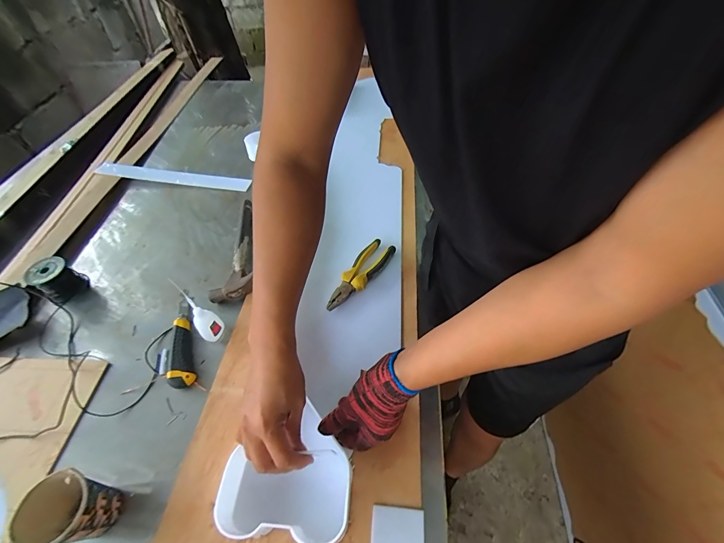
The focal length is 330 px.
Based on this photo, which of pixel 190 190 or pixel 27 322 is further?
pixel 190 190

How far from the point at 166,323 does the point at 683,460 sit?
1041 millimetres

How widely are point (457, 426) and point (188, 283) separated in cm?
64.7

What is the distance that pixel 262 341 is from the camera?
383 mm

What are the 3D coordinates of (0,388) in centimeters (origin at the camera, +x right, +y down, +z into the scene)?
(-61.6, 19.9, 55.3)

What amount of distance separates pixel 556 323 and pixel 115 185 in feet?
3.576

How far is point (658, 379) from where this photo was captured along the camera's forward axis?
70.4 centimetres

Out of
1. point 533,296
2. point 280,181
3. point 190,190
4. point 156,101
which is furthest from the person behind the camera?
point 156,101

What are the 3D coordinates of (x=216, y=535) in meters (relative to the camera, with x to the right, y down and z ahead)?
(-0.185, 0.335, 0.412)

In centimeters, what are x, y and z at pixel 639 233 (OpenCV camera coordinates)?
(18.3, -2.5, 21.4)

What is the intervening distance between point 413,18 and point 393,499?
0.519 meters

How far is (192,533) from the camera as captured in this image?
41.3cm

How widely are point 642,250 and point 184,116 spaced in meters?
1.355

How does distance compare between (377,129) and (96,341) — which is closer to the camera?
(96,341)

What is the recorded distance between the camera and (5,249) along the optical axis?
77.4 cm

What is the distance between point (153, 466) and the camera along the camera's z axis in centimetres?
47.9

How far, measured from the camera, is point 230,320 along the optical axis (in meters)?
0.655

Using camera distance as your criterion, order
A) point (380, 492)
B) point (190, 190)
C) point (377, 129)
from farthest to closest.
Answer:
point (377, 129), point (190, 190), point (380, 492)

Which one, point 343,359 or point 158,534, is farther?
point 343,359

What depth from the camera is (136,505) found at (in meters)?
0.453

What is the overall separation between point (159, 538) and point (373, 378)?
1.124ft

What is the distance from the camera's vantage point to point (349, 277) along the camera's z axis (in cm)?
62.7

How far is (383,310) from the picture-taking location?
0.614 m
